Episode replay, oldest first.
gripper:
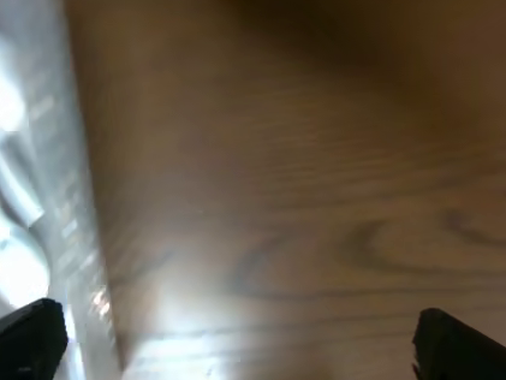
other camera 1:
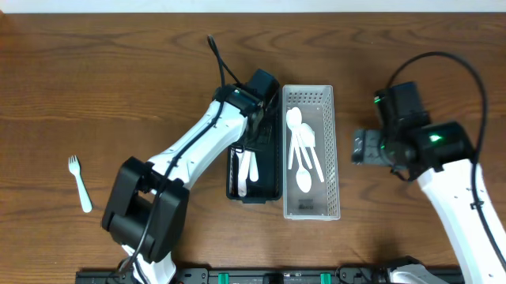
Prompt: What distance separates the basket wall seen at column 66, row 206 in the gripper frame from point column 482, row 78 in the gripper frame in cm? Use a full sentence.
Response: The segment joining the basket wall seen at column 66, row 206 in the gripper frame and point column 482, row 78 in the gripper frame has a length of 31.1 cm.

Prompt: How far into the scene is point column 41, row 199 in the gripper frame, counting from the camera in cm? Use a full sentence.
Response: In camera coordinates, point column 41, row 199 in the gripper frame has a depth of 26.3 cm.

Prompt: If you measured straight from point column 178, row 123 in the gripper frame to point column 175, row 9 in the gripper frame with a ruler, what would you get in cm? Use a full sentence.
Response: Between point column 178, row 123 in the gripper frame and point column 175, row 9 in the gripper frame, the distance is 7.7 cm.

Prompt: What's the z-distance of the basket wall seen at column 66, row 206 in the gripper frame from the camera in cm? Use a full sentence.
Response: Seen from the camera, the basket wall seen at column 66, row 206 in the gripper frame lies at a depth of 26.6 cm.

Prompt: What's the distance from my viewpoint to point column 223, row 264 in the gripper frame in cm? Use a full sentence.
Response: Relative to the camera, point column 223, row 264 in the gripper frame sits at a depth of 28.7 cm.

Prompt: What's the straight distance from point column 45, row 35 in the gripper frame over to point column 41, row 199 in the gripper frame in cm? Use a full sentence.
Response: Point column 41, row 199 in the gripper frame lies at a distance from point column 45, row 35 in the gripper frame of about 11.0 cm.

